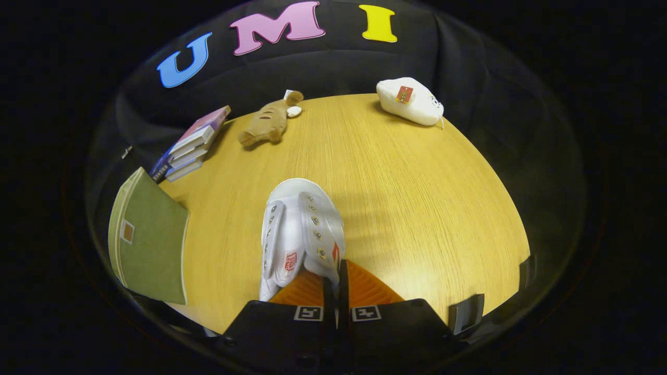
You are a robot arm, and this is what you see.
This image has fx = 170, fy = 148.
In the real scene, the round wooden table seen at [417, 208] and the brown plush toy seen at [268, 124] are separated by 0.379 metres, point to point.
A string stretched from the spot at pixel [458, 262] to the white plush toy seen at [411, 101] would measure 0.357 metres.
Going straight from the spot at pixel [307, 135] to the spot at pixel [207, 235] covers 0.332 metres.
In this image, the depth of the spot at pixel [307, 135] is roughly 0.378 metres.
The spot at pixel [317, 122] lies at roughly 0.412 metres from the camera.
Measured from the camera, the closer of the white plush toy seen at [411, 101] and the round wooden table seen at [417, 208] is the round wooden table.
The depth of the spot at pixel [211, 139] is 0.378 metres.
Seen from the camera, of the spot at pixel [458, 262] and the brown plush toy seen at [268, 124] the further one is the brown plush toy seen at [268, 124].
